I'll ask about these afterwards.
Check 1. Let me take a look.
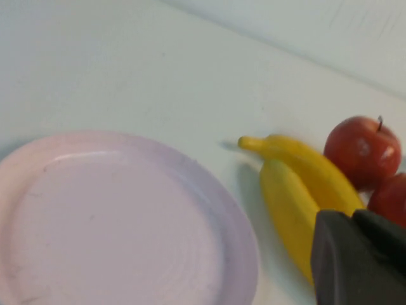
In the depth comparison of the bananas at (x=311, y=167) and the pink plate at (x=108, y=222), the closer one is the pink plate.
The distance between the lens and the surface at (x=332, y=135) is 0.436 metres.
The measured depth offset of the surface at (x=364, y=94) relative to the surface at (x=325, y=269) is 0.605 metres.
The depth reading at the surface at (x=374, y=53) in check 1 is 0.721 metres.
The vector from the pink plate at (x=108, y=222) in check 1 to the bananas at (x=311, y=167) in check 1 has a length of 0.214 metres.
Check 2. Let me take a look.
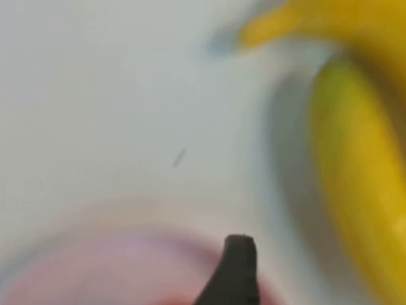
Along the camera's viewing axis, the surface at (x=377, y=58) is 0.247 metres out.
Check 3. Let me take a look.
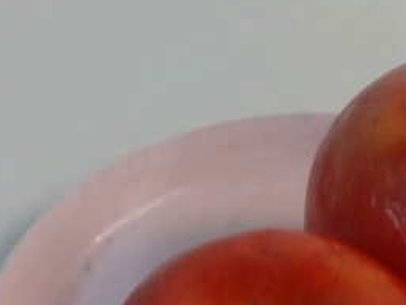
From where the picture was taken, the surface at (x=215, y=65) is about 0.395 metres away.
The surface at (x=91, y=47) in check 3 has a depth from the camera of 0.414 metres.
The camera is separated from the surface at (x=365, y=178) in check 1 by 0.407 metres.
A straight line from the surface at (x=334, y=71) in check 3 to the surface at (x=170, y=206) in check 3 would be 0.104 metres long.
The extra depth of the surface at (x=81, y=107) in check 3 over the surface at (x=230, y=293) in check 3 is 0.190 metres.
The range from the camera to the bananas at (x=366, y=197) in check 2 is 0.222 metres.
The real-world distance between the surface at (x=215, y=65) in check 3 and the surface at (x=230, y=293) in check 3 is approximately 0.216 metres.
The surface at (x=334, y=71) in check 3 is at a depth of 0.384 metres.
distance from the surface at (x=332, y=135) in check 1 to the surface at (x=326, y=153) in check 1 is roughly 0.021 metres
